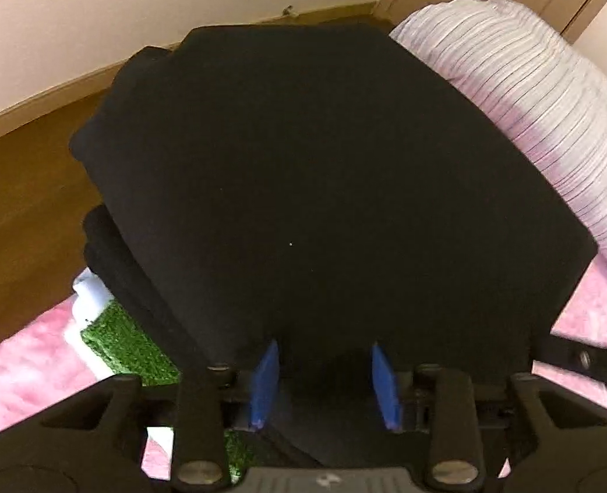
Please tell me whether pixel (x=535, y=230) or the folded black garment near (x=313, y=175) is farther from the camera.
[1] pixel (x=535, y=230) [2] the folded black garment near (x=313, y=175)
[1] pixel (x=535, y=230)
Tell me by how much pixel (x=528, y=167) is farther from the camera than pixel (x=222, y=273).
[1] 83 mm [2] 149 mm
[1] 83 mm
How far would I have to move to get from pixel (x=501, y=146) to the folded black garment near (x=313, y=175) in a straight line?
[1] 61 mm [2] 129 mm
[2] 129 mm
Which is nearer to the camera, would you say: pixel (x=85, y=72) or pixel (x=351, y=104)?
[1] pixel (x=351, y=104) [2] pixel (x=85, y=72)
[1] pixel (x=351, y=104)
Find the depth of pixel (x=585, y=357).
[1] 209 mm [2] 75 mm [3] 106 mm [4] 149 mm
[4] 149 mm
